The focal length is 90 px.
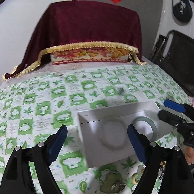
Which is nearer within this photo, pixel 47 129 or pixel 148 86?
pixel 47 129

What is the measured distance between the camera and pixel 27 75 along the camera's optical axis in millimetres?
307

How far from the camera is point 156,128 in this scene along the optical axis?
0.606 feet

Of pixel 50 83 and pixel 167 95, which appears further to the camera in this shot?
pixel 167 95

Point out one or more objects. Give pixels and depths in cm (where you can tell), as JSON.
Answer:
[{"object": "black chair", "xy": [186, 64]}, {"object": "heart-shaped green pendant", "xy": [110, 184]}, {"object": "shallow white box", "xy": [145, 106], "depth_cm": 20.7}]

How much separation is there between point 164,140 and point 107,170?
158mm

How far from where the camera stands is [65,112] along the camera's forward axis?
0.198 m

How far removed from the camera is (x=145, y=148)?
0.062 meters

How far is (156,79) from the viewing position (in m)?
0.380

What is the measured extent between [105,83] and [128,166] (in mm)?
238

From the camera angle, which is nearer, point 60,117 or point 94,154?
point 94,154

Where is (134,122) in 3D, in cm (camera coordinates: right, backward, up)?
(8.9, -19.6, -5.8)

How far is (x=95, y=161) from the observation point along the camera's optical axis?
13.3 cm

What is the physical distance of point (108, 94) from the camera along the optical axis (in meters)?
0.252

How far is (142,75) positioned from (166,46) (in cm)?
57.6

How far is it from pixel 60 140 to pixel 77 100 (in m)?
0.148

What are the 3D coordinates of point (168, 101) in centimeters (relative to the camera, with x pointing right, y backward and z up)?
(16.5, -16.5, -0.7)

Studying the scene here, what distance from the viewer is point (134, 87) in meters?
0.301
